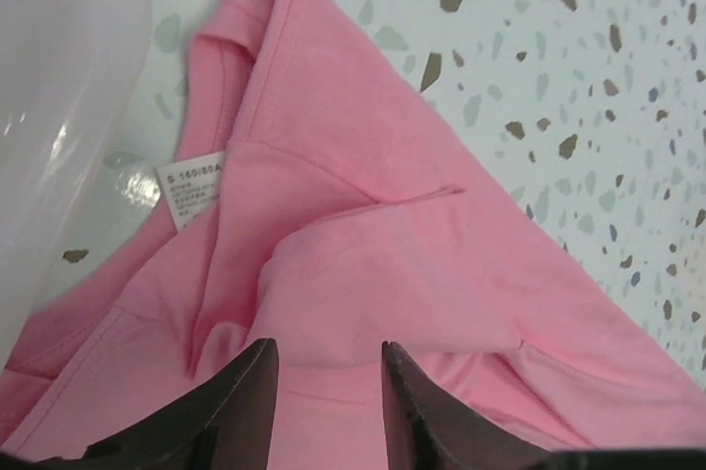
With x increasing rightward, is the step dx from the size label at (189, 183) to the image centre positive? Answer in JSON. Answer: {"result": "yes"}
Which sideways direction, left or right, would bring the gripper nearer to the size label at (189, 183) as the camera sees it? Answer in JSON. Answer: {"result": "left"}
